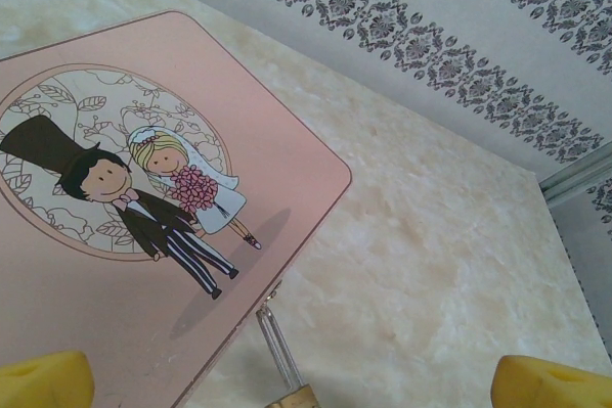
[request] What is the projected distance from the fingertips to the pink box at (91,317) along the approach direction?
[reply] 6.0 cm
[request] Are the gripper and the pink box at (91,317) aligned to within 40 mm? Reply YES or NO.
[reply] NO
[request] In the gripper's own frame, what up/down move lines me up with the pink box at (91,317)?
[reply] 3.2 cm down
